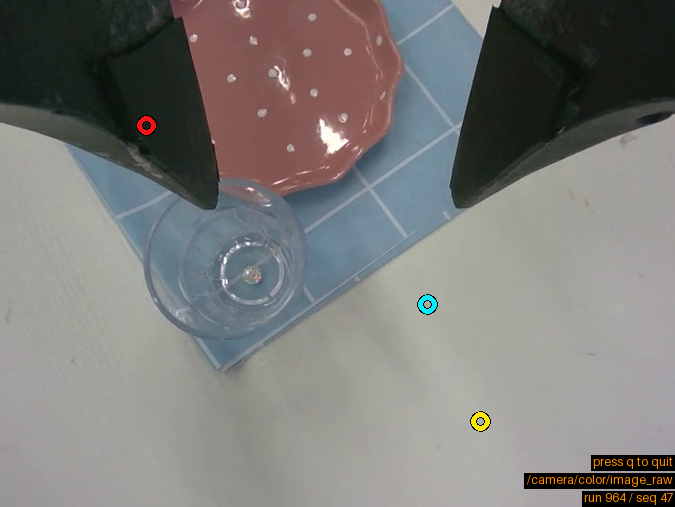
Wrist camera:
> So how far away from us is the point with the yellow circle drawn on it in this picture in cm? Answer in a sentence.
Looking through the camera, the point with the yellow circle drawn on it is about 28.8 centimeters away.
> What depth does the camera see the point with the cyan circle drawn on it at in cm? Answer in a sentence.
From the lens, the point with the cyan circle drawn on it is about 29.7 centimeters away.
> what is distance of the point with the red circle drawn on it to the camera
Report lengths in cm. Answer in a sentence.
The point with the red circle drawn on it sits 9.1 centimeters from the camera.
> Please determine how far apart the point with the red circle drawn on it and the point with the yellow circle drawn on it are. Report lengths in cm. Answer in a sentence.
From the point with the red circle drawn on it to the point with the yellow circle drawn on it it is 28.5 centimeters.
